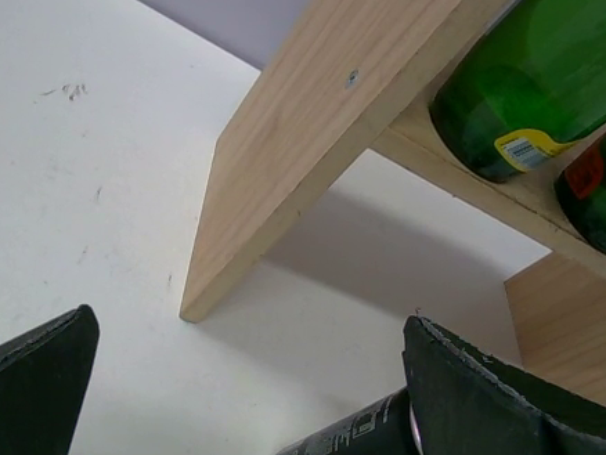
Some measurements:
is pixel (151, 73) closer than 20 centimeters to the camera Nope.
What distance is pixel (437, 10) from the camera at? ~22.0 centimeters.
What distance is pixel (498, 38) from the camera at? ~24.9 centimeters.
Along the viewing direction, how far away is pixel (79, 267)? ~35.6 centimeters.
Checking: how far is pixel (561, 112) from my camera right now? ~24.2 centimeters.
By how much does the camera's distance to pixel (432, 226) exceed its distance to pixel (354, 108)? ~37.7 centimeters.
